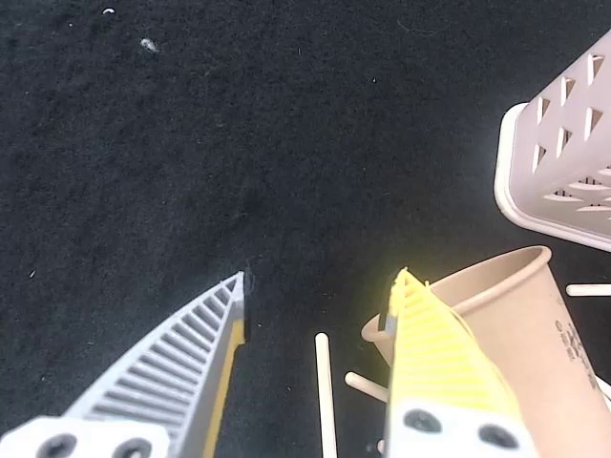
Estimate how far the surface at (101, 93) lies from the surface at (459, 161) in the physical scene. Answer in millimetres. about 189 millimetres
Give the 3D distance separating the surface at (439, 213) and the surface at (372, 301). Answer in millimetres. about 59 millimetres
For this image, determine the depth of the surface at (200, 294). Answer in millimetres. about 195 millimetres
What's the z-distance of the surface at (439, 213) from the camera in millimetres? about 223 millimetres
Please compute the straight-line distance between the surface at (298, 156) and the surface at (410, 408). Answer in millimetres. about 160 millimetres
